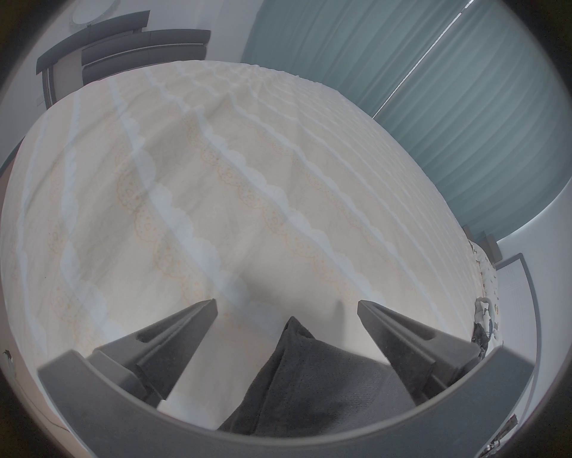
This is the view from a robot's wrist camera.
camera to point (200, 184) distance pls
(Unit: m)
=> 0.114 m
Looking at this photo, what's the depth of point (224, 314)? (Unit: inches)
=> 3.2 in
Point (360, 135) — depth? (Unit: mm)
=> 372 mm
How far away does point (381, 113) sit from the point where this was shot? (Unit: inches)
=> 37.4 in
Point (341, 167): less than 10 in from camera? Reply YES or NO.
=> YES
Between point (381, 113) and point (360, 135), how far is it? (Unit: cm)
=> 105.9 cm
